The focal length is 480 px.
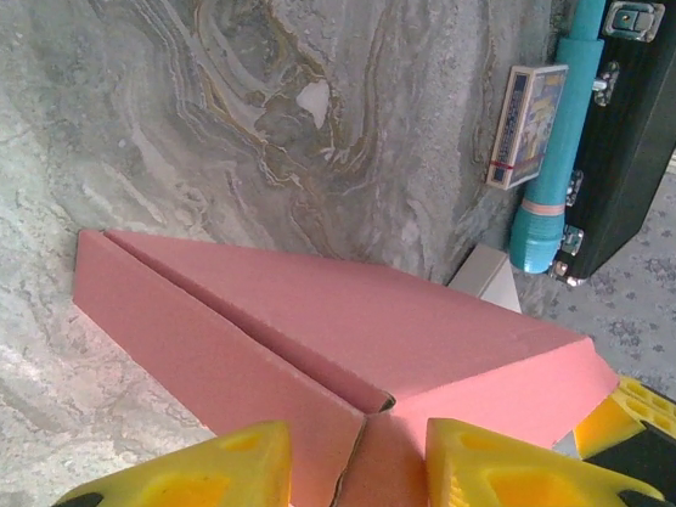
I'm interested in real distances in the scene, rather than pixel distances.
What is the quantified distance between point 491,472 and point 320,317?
0.08 meters

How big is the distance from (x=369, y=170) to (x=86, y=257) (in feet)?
0.51

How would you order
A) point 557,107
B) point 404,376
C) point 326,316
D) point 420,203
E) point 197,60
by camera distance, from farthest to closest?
point 557,107 > point 420,203 > point 197,60 > point 326,316 > point 404,376

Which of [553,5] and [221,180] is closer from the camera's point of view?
[221,180]

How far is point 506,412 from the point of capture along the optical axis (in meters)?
0.13

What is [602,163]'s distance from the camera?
0.42 metres

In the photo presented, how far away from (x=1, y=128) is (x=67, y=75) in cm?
2.4

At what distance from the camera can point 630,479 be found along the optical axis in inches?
2.51

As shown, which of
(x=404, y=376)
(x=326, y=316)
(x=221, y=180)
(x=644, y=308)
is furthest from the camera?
(x=644, y=308)

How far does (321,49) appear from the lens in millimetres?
210

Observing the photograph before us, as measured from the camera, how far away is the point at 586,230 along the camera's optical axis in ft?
1.48

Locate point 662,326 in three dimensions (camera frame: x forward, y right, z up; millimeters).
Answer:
(675, 472, -106)

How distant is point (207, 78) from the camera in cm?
17.8

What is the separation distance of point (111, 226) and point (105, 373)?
0.07 meters

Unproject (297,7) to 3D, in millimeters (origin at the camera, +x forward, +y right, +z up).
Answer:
(193, -16, 99)

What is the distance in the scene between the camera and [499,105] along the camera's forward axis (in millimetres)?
343

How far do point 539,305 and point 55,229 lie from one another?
24.23 inches

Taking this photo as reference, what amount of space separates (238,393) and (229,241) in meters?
0.11

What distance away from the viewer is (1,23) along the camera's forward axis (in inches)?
5.14

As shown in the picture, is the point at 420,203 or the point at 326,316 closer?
the point at 326,316

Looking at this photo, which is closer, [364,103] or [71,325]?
[71,325]

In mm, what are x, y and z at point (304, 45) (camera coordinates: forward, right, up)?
(203, -14, 88)

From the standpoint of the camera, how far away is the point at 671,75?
39.4cm
